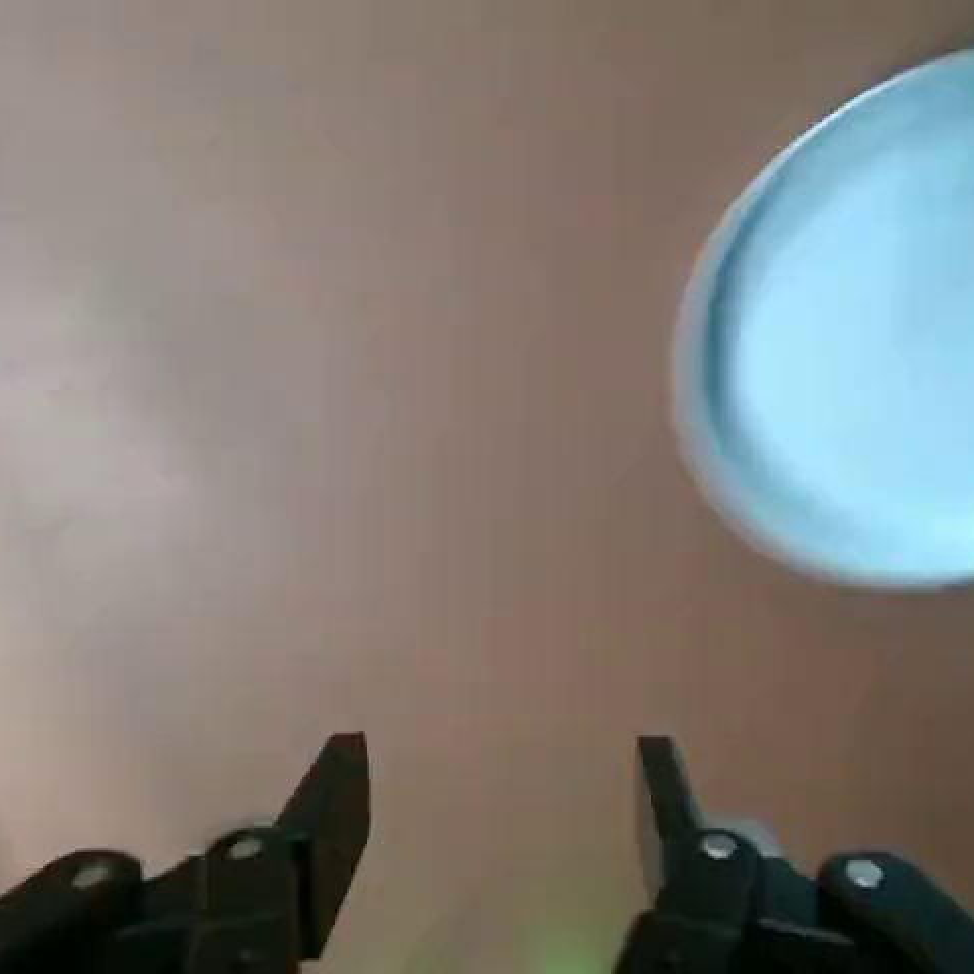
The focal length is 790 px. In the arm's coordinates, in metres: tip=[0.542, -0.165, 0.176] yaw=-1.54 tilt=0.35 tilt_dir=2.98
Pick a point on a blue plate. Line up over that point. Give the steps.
Blue plate: at (936, 335)
Going straight down, the gripper lands at: (558, 432)
Gap right in the picture: about 0.139 m
Gap up in the picture: about 0.042 m
Picture right, in the arm's axes = (cos(yaw), sin(yaw)) = (cos(-1.54), sin(-1.54)) = (0.031, -1.000)
Picture up, in the arm's axes = (-sin(yaw), cos(yaw)) = (1.000, 0.031)
Move = gap right * picture right + gap up * picture up = 0.139 * (0.031, -1.000) + 0.042 * (1.000, 0.031) = (0.046, -0.138) m
New position = tip + move = (0.542, -0.165) + (0.046, -0.138) = (0.588, -0.303) m
Length of the move = sqrt(0.046^2 + (-0.138)^2) = 0.145 m
Already lined up (within 0.02 m)? 0.145 >= 0.02, so no
